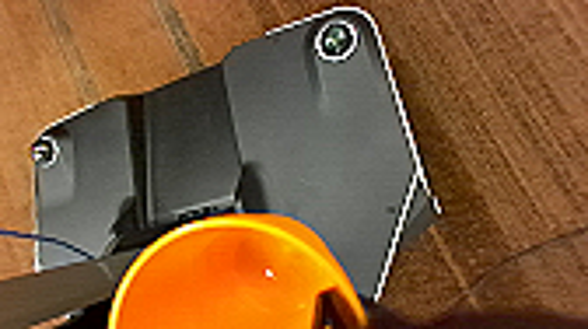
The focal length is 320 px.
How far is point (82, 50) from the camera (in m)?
0.891
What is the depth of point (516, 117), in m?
0.598
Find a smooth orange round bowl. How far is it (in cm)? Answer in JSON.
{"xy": [239, 271], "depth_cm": 15.7}
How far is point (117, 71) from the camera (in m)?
0.858
